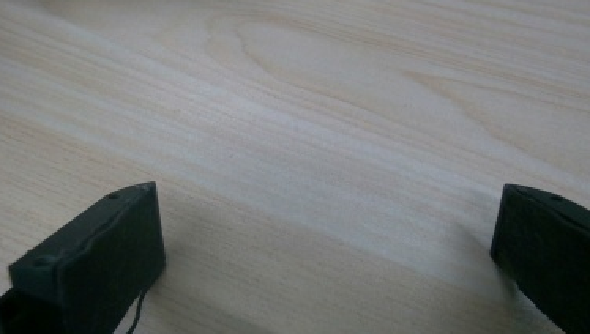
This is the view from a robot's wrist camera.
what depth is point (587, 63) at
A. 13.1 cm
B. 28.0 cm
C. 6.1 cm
A.
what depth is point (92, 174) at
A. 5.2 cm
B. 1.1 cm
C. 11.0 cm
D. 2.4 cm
C.
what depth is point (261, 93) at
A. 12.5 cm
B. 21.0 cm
A.
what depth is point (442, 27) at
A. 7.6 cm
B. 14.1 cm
B.
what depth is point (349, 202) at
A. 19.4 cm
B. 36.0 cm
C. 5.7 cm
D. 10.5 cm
D.
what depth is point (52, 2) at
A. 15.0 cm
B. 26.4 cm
A.
